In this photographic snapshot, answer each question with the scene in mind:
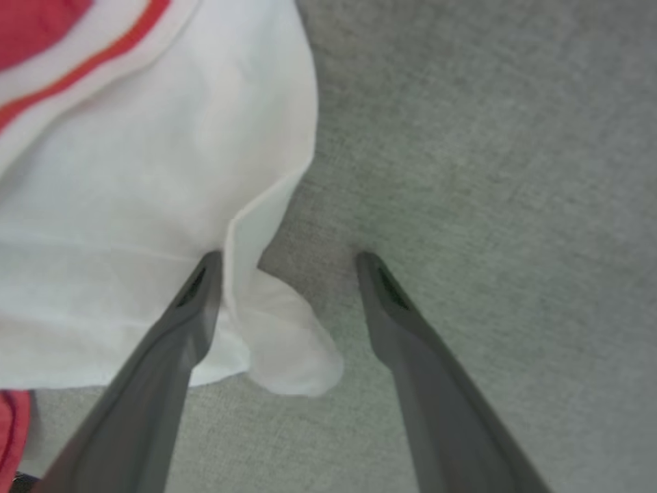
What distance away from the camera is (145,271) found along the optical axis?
0.09 metres

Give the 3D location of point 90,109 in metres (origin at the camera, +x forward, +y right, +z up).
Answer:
(0.072, -0.056, 0.033)

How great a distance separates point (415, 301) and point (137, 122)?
0.09 m

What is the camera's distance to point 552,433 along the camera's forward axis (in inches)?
5.46

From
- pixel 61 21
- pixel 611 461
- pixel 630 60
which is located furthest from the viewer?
pixel 611 461

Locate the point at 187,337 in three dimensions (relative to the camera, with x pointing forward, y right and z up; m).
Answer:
(0.074, -0.033, -0.021)

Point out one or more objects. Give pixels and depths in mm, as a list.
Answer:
- cloth (287, 342): 103 mm

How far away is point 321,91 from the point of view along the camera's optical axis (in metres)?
0.08

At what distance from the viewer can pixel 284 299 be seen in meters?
0.10

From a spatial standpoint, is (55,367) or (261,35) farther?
(55,367)

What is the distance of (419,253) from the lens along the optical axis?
0.10 m

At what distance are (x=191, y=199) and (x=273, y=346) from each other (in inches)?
2.01

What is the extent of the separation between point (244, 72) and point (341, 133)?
0.03 m

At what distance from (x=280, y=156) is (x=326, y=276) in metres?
0.04

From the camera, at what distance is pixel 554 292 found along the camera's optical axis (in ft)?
0.36

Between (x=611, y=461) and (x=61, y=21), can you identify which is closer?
(x=61, y=21)

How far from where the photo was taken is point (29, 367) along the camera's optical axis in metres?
0.09

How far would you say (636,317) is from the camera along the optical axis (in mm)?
117
